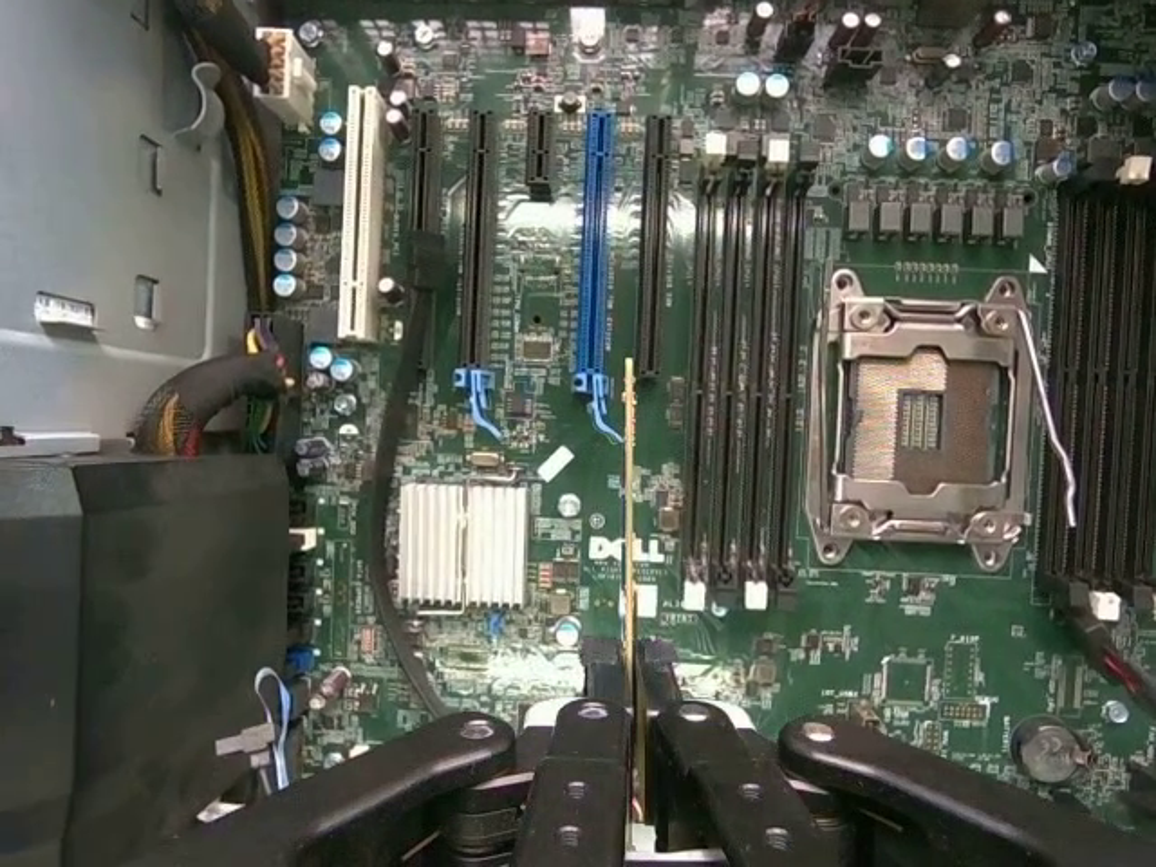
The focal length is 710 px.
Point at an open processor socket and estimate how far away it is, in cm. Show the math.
Position in the image: (922, 425)
Edge pixels: (916, 543), (927, 301)
Size in pixels = sqrt((927 - 916)^2 + (543 - 301)^2) = 242 px
Actual size: about 8.4 cm
Distance = focal length * actual size / size in pixels = 710 * 8.4 / 242 = 24.6 cm
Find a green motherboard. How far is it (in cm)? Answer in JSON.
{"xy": [542, 326], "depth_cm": 25.4}
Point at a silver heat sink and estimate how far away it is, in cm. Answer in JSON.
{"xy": [465, 540], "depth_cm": 24.9}
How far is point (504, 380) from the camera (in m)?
0.26
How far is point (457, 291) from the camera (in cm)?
25.4
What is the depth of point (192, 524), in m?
0.18
